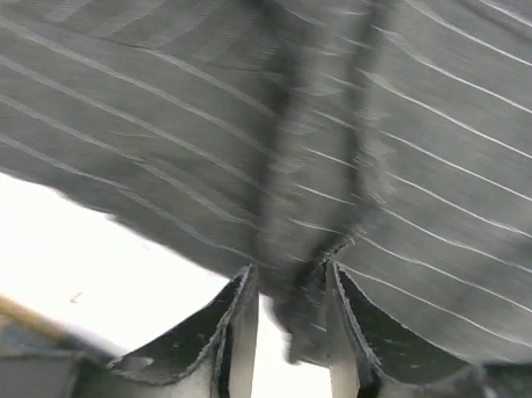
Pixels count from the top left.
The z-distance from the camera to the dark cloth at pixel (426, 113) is 16.2 centimeters.
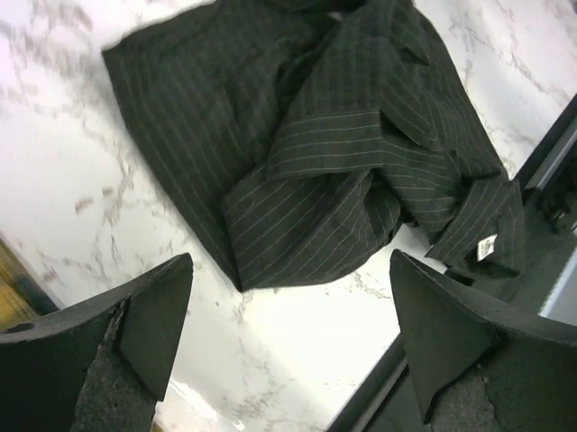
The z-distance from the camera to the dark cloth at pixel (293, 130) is 30.4 centimeters.
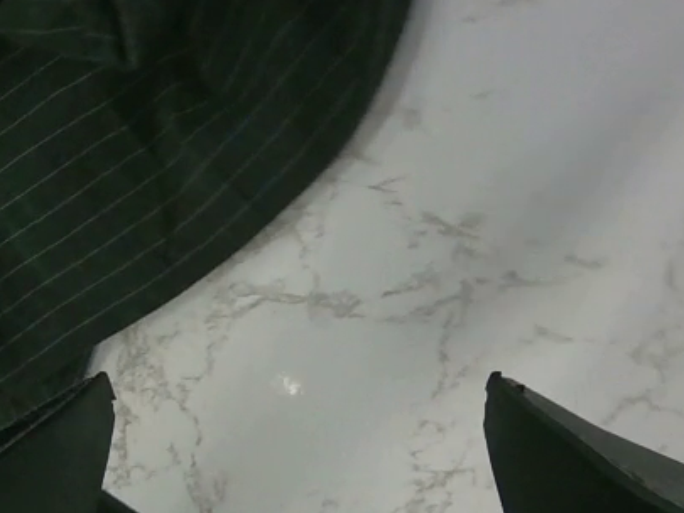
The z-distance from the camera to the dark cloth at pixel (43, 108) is 25.1 centimeters.
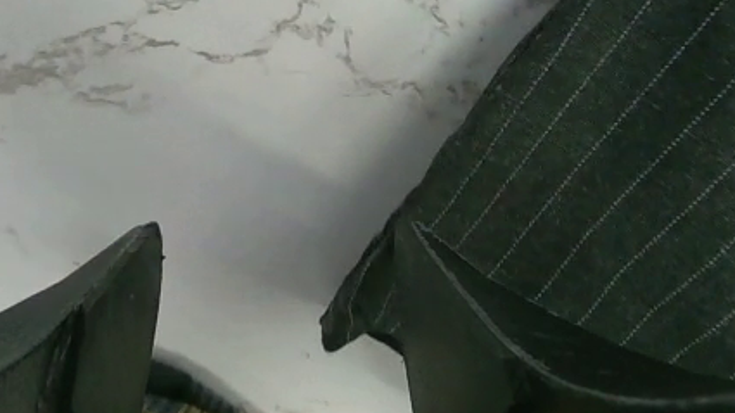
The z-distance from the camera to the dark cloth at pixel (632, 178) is 16.1 centimeters.
